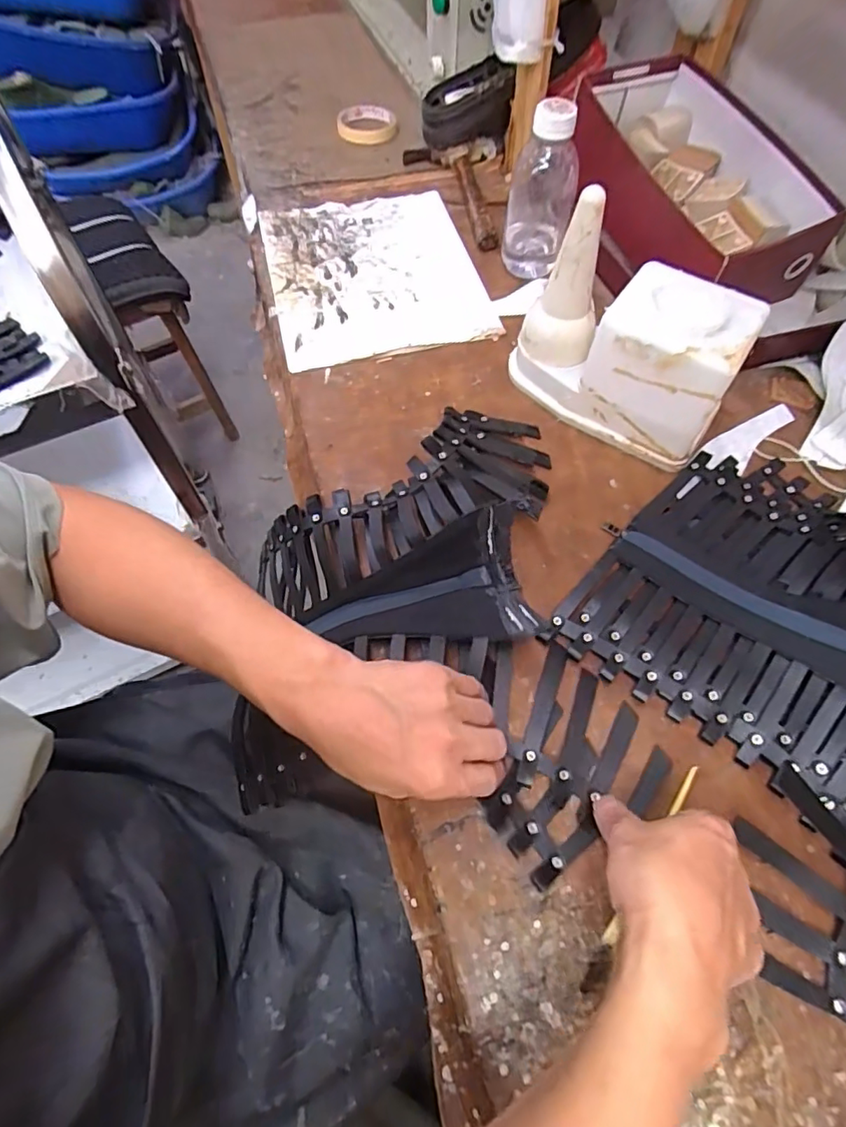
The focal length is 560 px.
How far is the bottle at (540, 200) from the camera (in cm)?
60.4
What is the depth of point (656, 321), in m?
0.44
